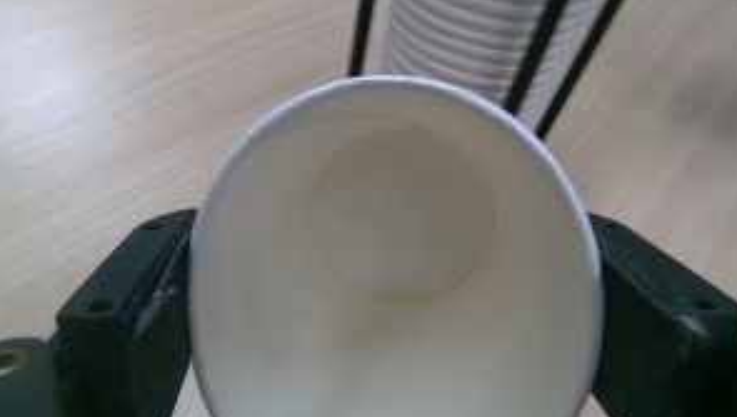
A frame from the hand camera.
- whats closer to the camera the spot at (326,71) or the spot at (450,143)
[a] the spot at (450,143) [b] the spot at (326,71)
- [a] the spot at (450,143)
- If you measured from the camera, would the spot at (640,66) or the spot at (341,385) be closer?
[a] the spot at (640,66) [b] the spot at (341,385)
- [b] the spot at (341,385)
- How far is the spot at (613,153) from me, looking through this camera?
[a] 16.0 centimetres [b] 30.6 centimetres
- [b] 30.6 centimetres
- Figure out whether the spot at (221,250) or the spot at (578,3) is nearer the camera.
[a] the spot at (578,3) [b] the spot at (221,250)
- [b] the spot at (221,250)
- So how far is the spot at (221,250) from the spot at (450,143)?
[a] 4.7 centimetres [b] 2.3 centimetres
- [a] 4.7 centimetres
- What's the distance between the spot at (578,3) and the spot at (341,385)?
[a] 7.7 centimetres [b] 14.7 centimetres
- [b] 14.7 centimetres
